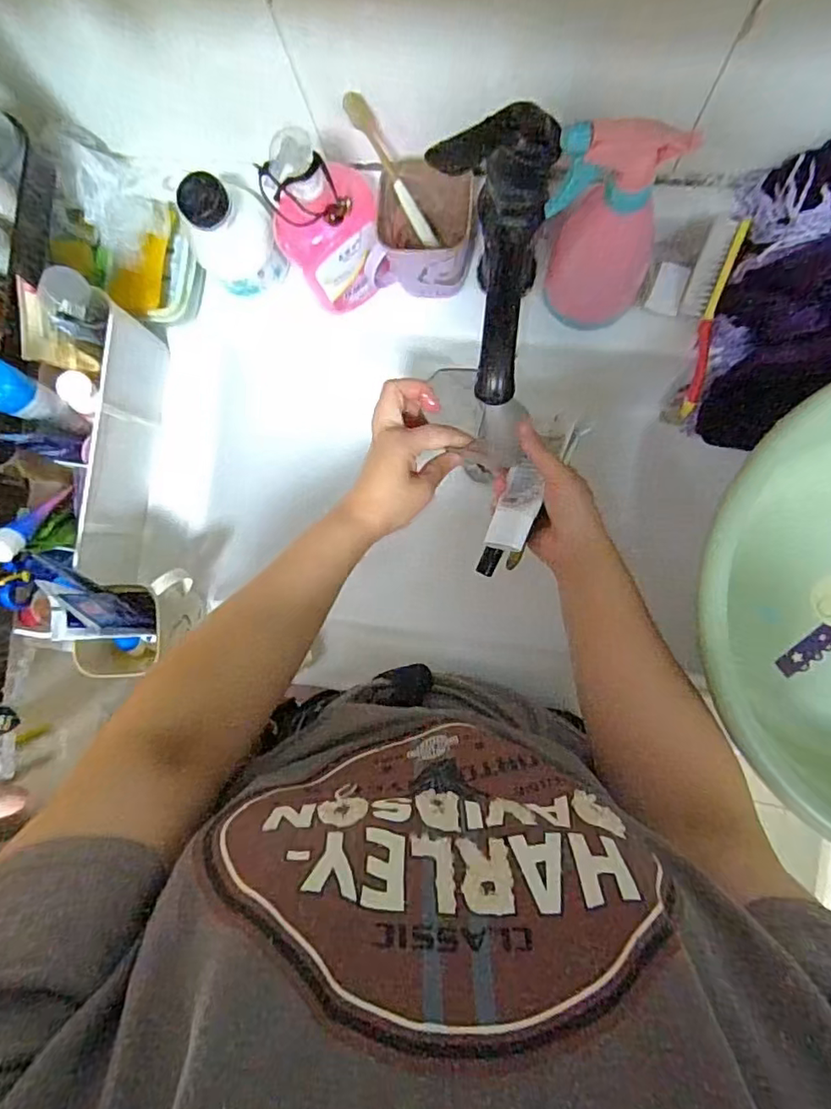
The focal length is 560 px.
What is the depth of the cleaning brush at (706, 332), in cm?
49.9
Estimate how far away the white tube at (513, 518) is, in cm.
52.3
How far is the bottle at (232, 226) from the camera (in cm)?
50.7
